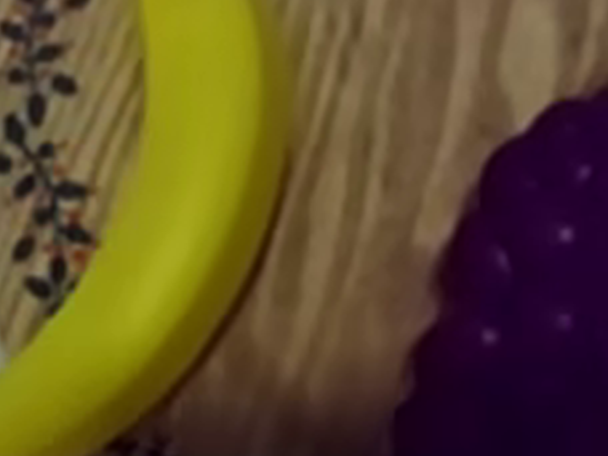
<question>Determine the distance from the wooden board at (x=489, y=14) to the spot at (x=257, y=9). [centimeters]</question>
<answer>About 6.1 cm.</answer>
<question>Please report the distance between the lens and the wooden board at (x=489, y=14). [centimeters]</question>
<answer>About 26.2 cm.</answer>
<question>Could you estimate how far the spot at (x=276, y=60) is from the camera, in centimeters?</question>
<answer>About 25.1 cm.</answer>
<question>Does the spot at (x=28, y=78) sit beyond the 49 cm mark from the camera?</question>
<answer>No.</answer>
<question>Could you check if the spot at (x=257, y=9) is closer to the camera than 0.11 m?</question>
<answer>No.</answer>
